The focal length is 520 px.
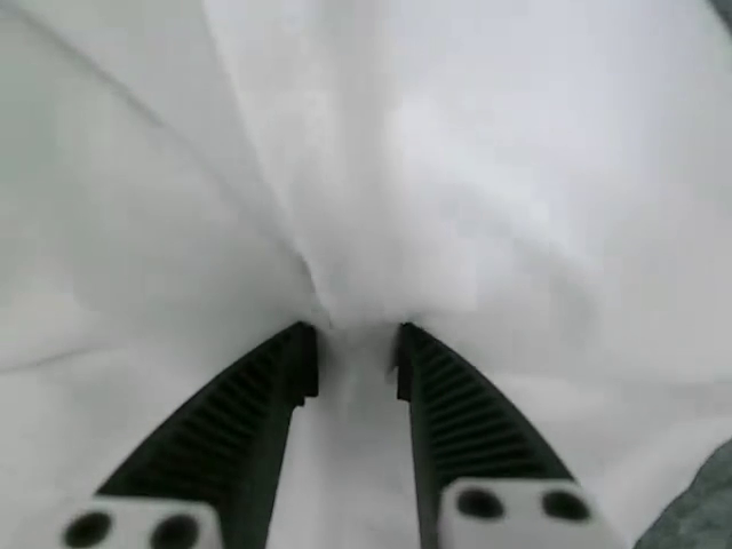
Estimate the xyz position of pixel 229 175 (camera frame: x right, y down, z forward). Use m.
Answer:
(-0.027, -0.019, 0.110)

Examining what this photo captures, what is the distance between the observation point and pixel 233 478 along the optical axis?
85 mm

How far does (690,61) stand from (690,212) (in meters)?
0.031

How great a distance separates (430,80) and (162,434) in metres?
0.080

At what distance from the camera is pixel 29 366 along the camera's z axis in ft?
0.448

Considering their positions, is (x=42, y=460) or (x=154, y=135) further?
(x=42, y=460)

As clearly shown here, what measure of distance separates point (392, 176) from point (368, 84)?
0.019 metres

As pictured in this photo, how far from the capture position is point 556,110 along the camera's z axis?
0.100 metres

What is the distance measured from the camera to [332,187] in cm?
11.0

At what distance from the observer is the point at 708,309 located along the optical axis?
119 mm

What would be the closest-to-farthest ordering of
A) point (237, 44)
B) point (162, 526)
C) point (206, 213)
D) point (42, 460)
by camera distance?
point (162, 526) < point (237, 44) < point (206, 213) < point (42, 460)

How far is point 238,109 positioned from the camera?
0.101 meters

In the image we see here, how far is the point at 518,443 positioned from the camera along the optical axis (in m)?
0.089

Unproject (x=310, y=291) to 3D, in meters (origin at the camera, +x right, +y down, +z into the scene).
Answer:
(-0.012, 0.006, 0.125)

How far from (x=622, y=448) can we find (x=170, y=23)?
0.148 meters

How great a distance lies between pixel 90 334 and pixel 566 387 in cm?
12.2

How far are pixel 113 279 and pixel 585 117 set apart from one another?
4.25 inches

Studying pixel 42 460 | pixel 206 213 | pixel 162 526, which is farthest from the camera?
pixel 42 460

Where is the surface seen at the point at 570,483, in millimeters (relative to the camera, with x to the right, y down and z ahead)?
(33, 33, 81)

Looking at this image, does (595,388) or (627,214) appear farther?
(595,388)

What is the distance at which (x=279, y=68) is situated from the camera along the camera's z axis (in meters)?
0.097

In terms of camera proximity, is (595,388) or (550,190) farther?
(595,388)

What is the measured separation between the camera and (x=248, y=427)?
0.095m
